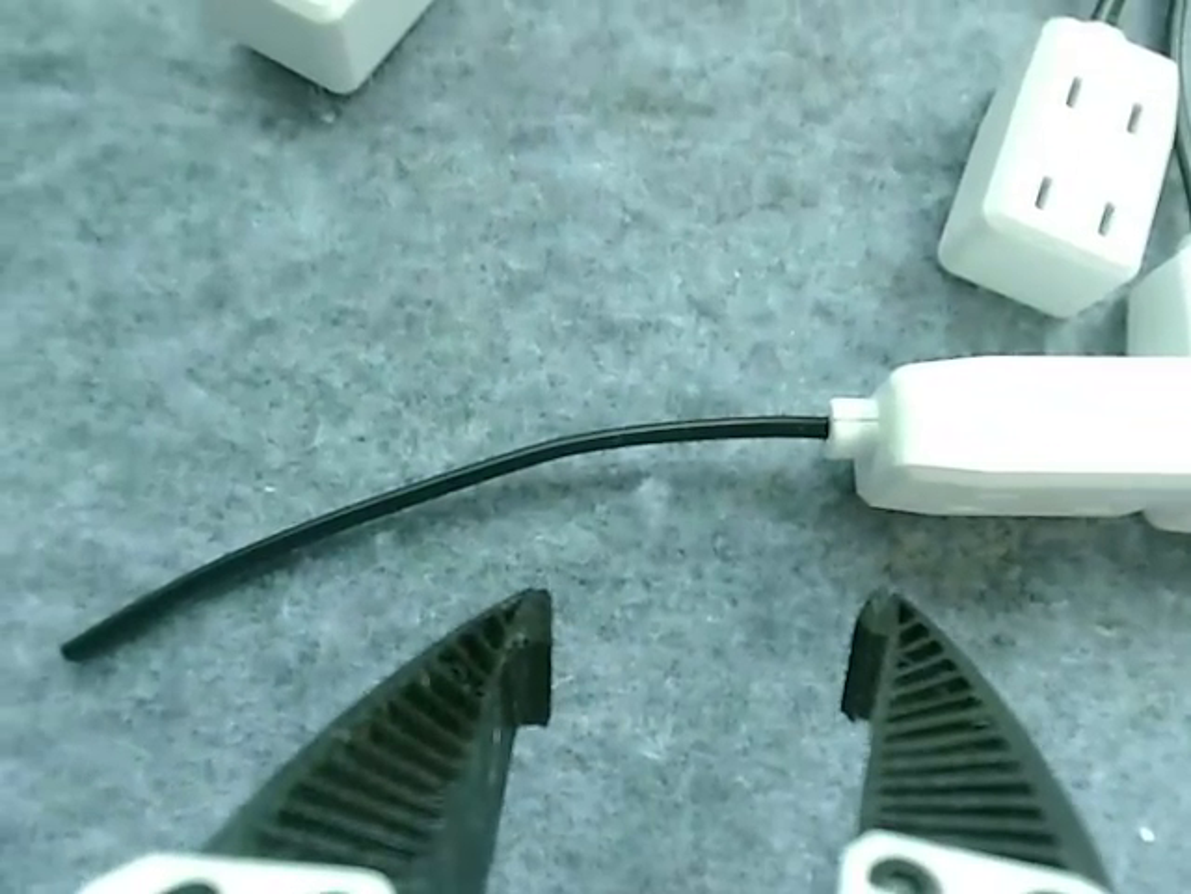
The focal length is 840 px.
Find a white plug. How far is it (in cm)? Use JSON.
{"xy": [974, 436], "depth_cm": 12.9}
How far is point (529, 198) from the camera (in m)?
0.161
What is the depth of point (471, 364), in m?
0.153
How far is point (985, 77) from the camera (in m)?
0.173
